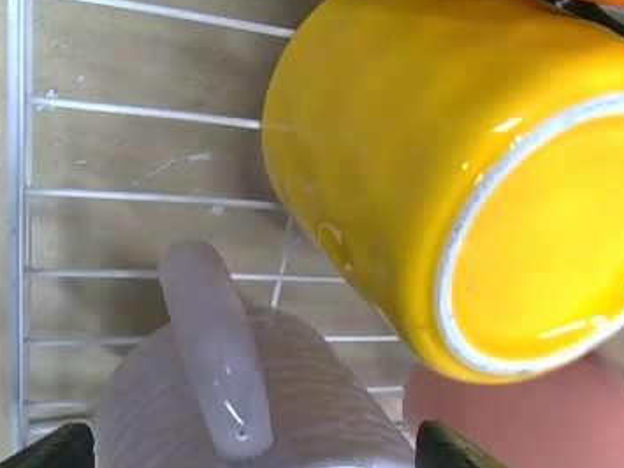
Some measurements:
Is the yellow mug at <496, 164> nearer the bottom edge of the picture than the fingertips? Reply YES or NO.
NO.
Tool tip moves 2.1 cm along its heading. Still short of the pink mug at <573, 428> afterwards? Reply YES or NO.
YES.
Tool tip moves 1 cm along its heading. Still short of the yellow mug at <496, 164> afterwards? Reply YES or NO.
YES.
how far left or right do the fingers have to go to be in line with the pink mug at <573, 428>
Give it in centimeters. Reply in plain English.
For the fingers to line up with the pink mug at <573, 428>, the hand should shift 10.3 cm right.
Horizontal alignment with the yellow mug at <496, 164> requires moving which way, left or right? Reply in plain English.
In the photo, the yellow mug at <496, 164> is found to the right of the gripper.
